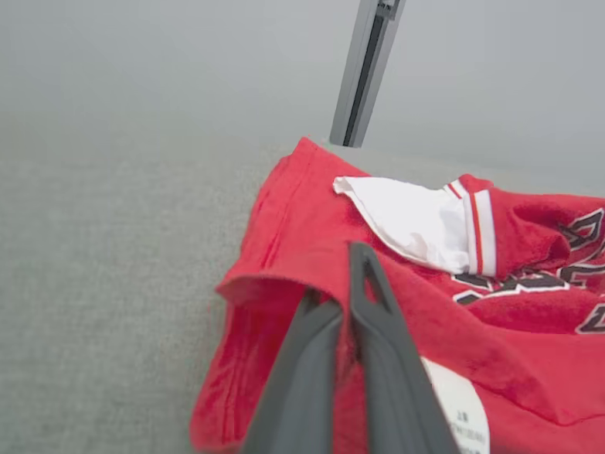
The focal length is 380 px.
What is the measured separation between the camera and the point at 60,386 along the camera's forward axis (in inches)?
6.31

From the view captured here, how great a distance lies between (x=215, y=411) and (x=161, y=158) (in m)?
0.222

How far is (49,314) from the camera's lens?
0.608 feet

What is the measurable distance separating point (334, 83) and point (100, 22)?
0.358 meters

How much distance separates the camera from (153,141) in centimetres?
34.0

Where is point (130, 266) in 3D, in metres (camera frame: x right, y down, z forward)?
(-0.091, 0.021, 0.215)

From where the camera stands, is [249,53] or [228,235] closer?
[228,235]

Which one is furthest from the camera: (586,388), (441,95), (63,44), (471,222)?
(441,95)

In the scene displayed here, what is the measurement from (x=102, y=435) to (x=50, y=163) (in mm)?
213

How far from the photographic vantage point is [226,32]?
60.2cm

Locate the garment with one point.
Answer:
(520, 350)

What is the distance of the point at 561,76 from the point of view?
69.1 centimetres

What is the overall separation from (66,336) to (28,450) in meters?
0.048

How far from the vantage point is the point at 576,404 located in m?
0.163

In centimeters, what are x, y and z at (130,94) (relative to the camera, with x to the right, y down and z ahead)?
(-27.0, -21.1, 64.3)

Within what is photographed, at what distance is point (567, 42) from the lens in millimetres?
652

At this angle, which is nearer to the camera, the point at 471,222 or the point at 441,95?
the point at 471,222

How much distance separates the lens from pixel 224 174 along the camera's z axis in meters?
0.309
